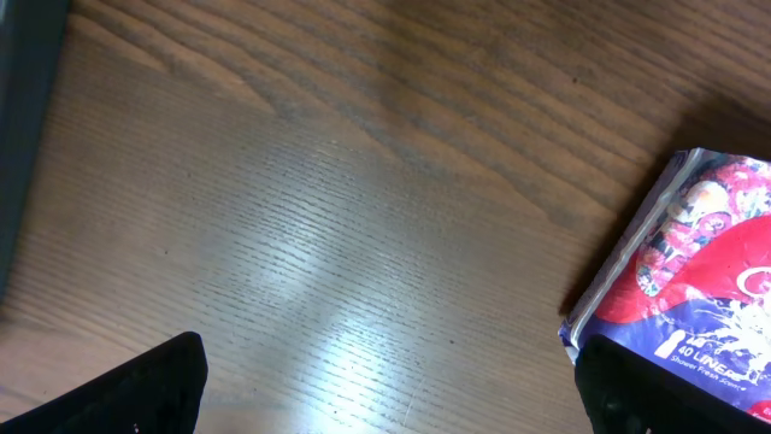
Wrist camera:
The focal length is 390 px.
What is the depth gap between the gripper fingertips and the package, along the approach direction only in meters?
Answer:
~0.07 metres
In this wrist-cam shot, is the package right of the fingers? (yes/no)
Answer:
yes
